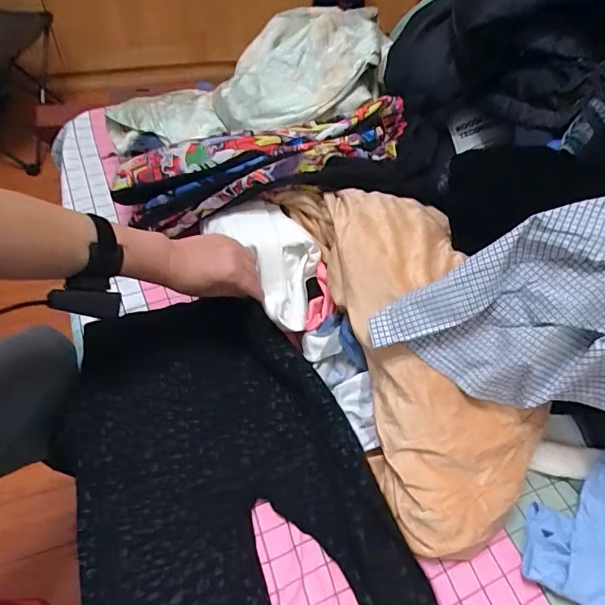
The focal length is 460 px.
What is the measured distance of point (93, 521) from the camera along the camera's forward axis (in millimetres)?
510

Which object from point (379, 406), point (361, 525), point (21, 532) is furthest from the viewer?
point (21, 532)

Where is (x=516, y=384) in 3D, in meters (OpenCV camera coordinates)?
(0.230, 0.088, 0.496)

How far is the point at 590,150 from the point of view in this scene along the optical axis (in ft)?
1.629

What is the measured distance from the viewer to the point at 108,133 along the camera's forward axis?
812 mm

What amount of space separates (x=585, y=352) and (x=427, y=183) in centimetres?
31.7

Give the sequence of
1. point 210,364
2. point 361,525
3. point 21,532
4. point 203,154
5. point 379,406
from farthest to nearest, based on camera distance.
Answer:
point 21,532, point 203,154, point 210,364, point 379,406, point 361,525

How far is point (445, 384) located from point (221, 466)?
0.906 feet

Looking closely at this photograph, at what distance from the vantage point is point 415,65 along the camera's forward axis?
0.726 meters

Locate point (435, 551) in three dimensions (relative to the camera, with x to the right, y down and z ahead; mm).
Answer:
(144, 270, 502)

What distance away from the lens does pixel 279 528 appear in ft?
1.701

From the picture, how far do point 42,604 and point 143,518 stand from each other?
573 millimetres

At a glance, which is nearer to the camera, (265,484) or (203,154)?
(265,484)

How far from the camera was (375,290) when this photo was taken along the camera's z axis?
55.5 cm

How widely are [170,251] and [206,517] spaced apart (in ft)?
1.003

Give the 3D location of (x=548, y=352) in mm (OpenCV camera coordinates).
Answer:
(252, 51, 473)

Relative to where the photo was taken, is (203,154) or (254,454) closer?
(254,454)

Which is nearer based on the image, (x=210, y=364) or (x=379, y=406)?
(x=379, y=406)

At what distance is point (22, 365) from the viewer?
23.02 inches

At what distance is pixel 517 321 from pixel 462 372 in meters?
0.080

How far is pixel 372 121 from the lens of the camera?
685 millimetres

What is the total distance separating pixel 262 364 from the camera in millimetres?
615

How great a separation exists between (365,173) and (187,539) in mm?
503
